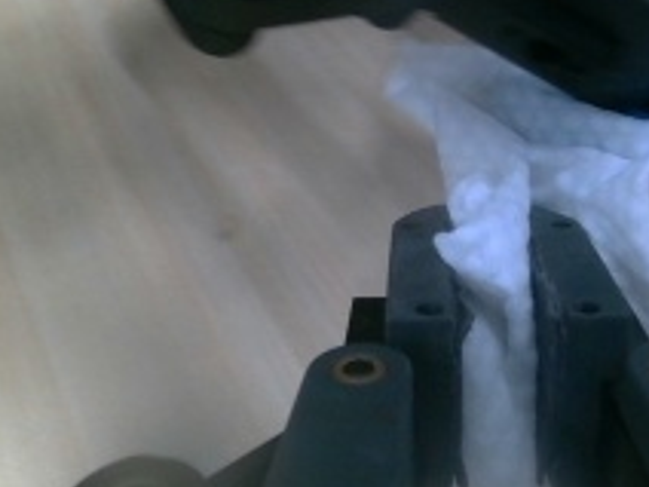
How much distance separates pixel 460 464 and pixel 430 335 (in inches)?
0.69

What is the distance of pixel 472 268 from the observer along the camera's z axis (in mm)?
80

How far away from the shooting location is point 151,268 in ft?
0.47

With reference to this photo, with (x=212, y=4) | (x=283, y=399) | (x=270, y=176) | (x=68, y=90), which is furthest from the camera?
(x=68, y=90)

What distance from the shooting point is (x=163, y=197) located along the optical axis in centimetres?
15.1

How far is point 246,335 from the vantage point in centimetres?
12.7

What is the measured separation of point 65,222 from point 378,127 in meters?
0.07

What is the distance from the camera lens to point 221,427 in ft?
0.39

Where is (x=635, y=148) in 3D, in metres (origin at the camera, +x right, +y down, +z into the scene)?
(0.041, -0.013, 0.083)

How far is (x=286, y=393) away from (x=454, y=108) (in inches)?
2.24

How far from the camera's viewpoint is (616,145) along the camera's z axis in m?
0.09

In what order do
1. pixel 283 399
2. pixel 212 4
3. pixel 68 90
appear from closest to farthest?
pixel 212 4, pixel 283 399, pixel 68 90

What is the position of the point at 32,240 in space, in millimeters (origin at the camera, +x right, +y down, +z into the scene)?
(-64, -1, 158)

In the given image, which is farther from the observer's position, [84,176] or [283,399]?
[84,176]

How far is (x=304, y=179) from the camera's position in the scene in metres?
0.14

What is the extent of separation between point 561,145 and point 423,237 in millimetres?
24

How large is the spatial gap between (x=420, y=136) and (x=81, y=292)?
0.252 ft

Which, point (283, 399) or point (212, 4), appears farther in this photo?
point (283, 399)

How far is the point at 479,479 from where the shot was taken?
0.249 ft

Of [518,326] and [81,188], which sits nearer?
[518,326]

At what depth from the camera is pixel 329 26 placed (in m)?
0.16

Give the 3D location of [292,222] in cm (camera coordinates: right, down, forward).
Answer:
(-0.6, -0.4, 13.7)
